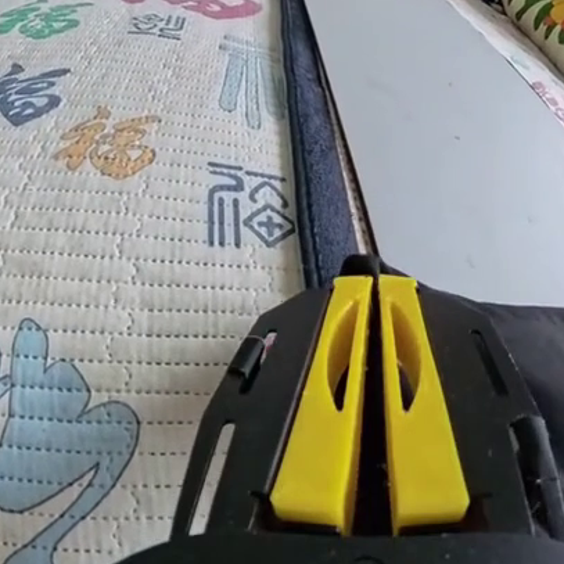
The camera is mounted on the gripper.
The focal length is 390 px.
Prompt: What is the depth value of the spot at pixel [63, 176]?
Response: Around 22.7 cm

Prompt: Between the spot at pixel [54, 319] and the spot at pixel [234, 169], which is at greater depth?
Response: The spot at pixel [234, 169]

Prompt: Where along the depth axis is the spot at pixel [101, 336], counting from the camera?
Response: Around 18.7 cm

